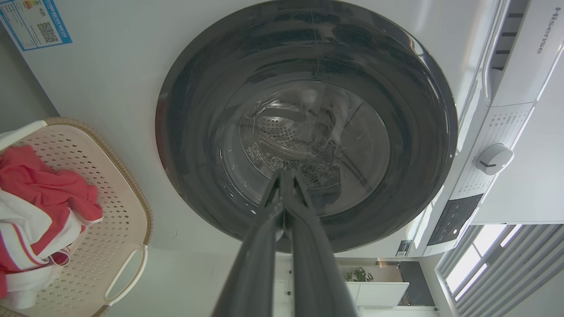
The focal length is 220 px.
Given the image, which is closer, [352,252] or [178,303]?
[352,252]

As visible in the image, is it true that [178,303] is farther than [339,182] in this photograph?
Yes

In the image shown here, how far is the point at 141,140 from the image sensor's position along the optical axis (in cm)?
36.8

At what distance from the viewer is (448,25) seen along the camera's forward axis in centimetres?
24.7

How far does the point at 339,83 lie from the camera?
295mm

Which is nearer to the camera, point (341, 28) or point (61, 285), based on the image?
point (341, 28)

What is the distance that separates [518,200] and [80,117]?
0.88 m

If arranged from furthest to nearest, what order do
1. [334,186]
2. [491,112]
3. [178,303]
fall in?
1. [178,303]
2. [334,186]
3. [491,112]

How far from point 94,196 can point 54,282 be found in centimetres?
16.5

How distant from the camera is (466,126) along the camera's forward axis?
12.88 inches

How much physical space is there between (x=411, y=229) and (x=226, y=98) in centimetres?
46.5

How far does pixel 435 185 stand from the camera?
34.0 cm

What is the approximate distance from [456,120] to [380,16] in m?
0.17

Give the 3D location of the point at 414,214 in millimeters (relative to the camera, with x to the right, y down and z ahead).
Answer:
(241, 84, 387)

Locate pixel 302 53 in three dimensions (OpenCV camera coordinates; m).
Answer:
(0.025, -0.146, 0.272)

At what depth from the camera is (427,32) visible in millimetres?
253

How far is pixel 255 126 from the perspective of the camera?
36.9cm

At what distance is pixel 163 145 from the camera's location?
344 mm

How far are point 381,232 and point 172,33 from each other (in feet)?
1.60

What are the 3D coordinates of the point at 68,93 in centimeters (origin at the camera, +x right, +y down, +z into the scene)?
(-35.2, -12.2, 33.3)

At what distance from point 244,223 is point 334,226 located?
0.647 feet

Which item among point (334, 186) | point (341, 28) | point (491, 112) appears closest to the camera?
point (341, 28)

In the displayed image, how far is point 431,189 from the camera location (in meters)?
0.34
